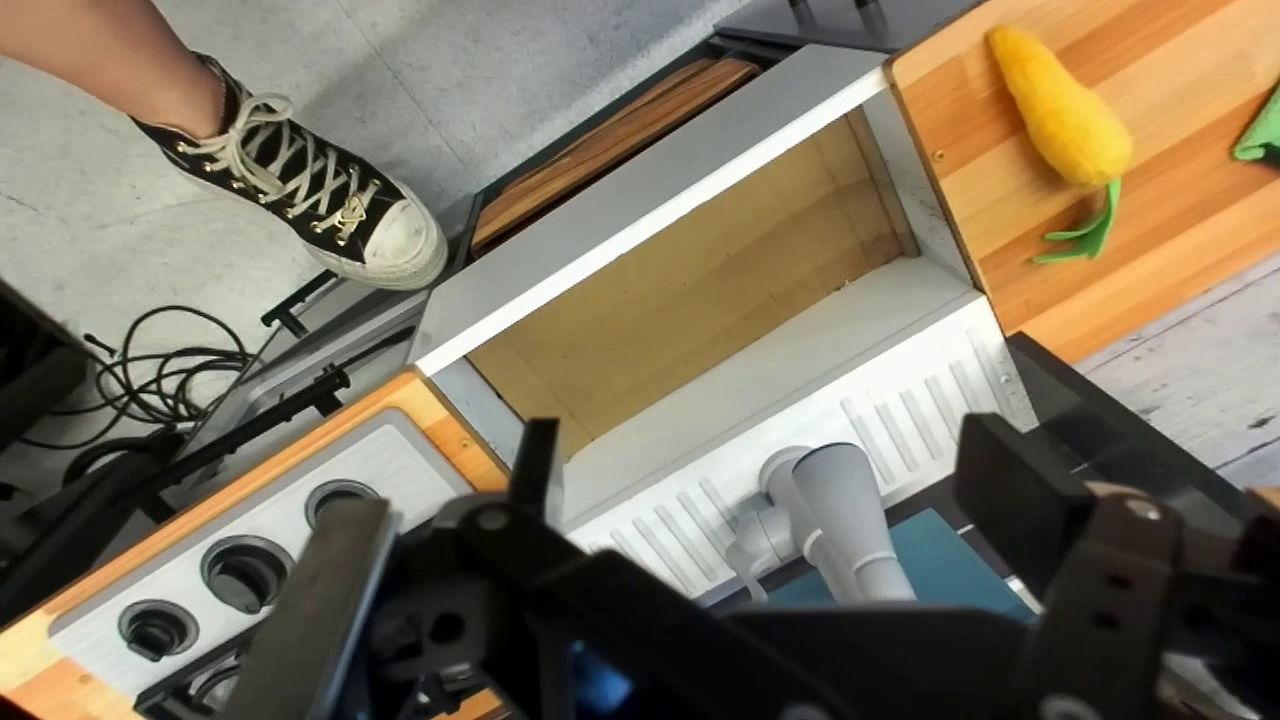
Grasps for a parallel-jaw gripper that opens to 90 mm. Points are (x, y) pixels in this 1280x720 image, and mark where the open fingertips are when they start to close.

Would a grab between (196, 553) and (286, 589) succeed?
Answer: Yes

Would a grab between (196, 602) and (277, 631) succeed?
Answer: No

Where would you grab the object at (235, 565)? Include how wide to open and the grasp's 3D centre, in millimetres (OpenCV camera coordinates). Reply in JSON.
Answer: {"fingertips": [[199, 555], [283, 586]], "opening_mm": 55, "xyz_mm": [-260, 139, 482]}

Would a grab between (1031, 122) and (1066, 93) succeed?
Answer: No

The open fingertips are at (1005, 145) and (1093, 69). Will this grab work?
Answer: Yes

